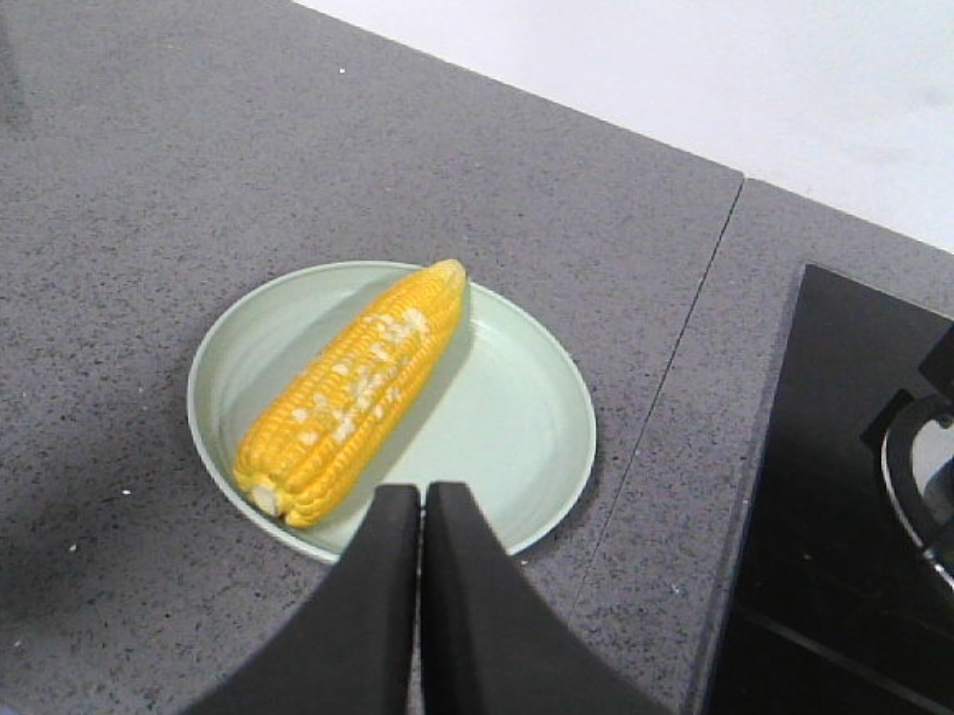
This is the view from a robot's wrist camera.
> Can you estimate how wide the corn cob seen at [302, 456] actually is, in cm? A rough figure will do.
5 cm.
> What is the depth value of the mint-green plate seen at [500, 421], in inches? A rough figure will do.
17 in.
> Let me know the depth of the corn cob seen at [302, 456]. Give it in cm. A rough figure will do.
33 cm.
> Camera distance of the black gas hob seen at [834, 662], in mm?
358 mm.
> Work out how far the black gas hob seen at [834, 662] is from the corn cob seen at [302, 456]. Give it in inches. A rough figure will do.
10 in.
